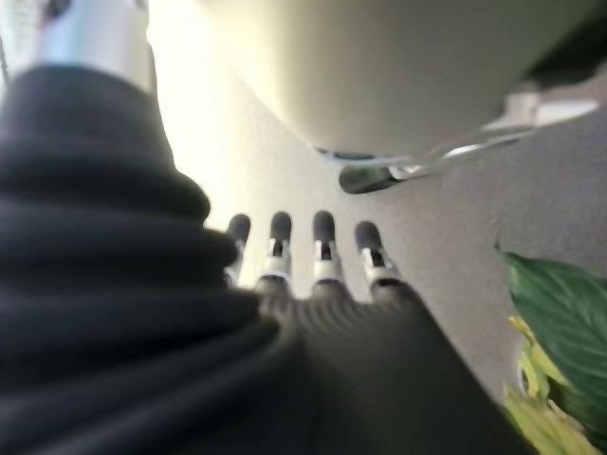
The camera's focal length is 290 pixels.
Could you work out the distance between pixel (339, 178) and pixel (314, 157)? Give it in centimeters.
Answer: 6.6
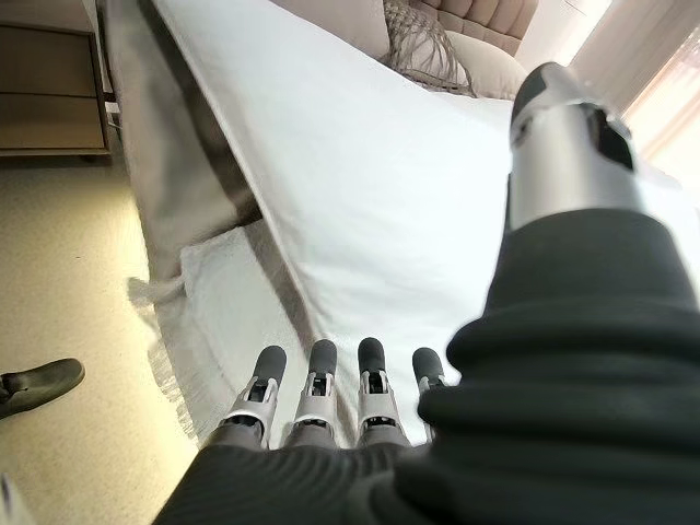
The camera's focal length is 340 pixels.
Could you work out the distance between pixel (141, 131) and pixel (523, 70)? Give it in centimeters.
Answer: 185.8
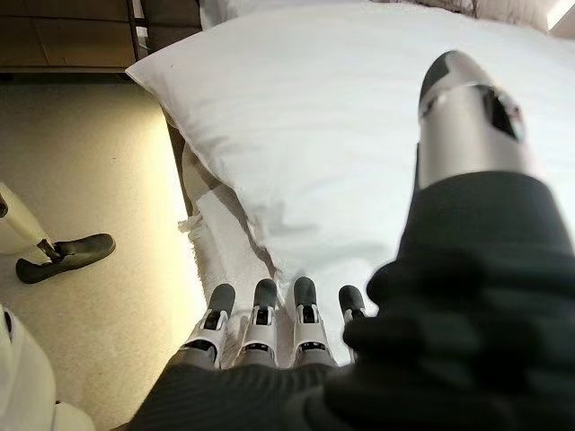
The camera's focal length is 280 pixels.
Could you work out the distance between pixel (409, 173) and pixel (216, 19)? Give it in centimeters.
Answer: 63.8
